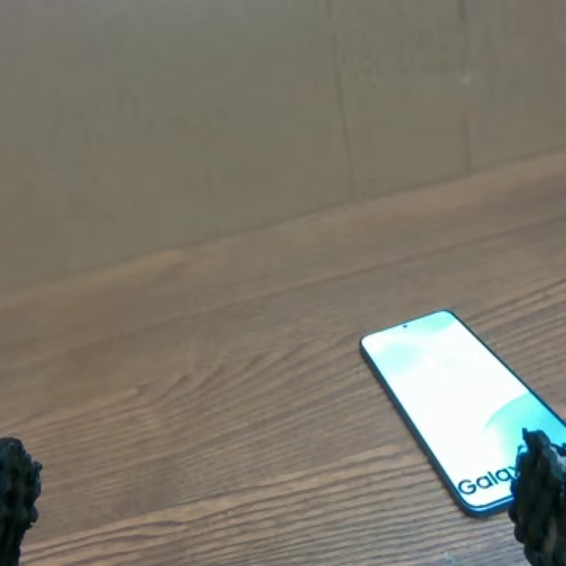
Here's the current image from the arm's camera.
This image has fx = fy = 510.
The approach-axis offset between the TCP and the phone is 17.1 cm.
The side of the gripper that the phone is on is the right.
